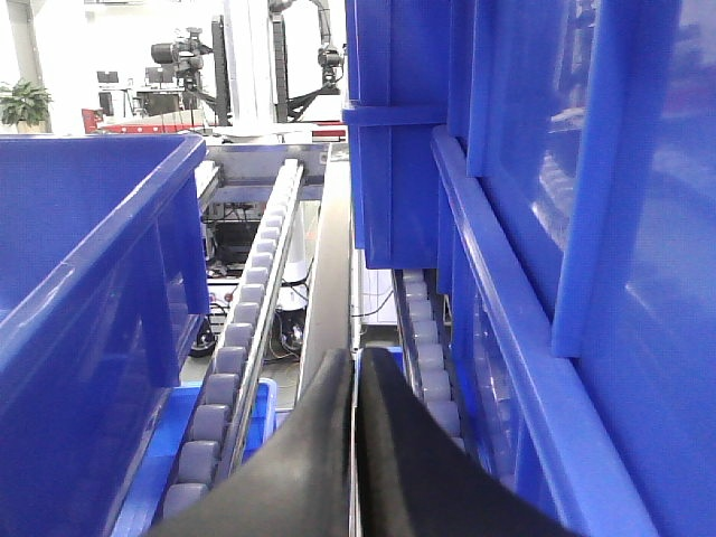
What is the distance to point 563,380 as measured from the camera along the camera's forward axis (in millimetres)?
179

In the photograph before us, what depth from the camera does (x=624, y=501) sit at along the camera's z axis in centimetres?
13.8

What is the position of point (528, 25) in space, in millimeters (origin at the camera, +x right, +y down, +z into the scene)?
(79, -104, 256)

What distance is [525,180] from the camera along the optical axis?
26.1 centimetres

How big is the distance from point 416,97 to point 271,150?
0.53 m

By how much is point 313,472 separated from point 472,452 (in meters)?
0.33

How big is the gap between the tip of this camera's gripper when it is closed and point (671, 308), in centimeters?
7.7

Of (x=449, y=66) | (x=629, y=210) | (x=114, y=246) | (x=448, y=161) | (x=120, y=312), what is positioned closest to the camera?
(x=629, y=210)

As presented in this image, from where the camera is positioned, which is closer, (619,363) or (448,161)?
(619,363)

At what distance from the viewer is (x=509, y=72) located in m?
0.29

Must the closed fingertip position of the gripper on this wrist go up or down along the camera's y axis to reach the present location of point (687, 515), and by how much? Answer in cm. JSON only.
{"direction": "down", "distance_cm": 2.9}

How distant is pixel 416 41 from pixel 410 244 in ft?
0.64

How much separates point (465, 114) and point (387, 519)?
404mm

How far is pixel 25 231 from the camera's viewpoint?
493mm

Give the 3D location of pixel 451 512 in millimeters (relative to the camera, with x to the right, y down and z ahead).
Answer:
(10, 29, 62)

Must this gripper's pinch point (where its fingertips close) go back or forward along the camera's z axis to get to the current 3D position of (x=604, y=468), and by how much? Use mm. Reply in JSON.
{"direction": "forward", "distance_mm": 27}

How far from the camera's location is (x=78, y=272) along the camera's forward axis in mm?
238

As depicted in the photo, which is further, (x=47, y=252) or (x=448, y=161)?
(x=47, y=252)

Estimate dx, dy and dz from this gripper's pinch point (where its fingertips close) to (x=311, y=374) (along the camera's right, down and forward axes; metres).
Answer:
(-0.036, 0.067, 0.312)

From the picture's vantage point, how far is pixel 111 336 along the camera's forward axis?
30.7cm

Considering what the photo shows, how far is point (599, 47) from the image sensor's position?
0.15m

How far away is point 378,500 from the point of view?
0.07 meters

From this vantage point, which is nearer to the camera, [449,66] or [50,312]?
[50,312]

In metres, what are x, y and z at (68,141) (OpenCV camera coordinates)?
(-0.239, -0.090, 0.462)

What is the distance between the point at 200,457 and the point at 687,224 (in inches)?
13.26

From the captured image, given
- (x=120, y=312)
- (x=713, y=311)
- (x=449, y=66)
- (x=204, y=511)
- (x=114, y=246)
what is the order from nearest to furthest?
(x=204, y=511) → (x=713, y=311) → (x=114, y=246) → (x=120, y=312) → (x=449, y=66)

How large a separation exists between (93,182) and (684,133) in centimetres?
46.1
